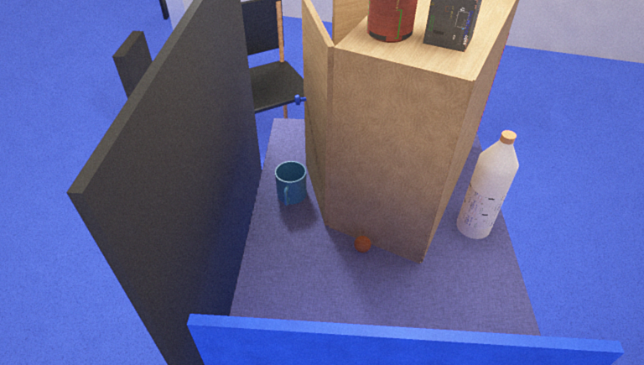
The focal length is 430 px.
**Question:** Tell me the distance from the viewpoint to the ball located at column 362, row 244. Give it in cm.
**Answer:** 108.2

**Question:** Of the two, the mug located at column 291, row 188 and the bottle located at column 488, row 187, which is closest to the camera?
**Answer:** bottle

**Question:** what is distance of the point at column 428, row 32 to the camera
Give it in cm.
**Answer:** 79.6

**Question:** Where along the depth axis is the point at column 404, row 319, counting from the camera? Give it in cm.
**Answer:** 98.1

**Question:** Measured from the camera, is the point at column 94, row 269 farther than the point at column 324, row 217?
**Answer:** yes

**Question:** Q: distance between the bottle located at column 488, row 187 and the ball located at column 362, row 244? Give it in cm.
**Answer:** 32.6

**Question:** In this image, which is closer: the point at column 573, row 190 or the point at column 386, row 221?
**Answer:** point at column 386, row 221

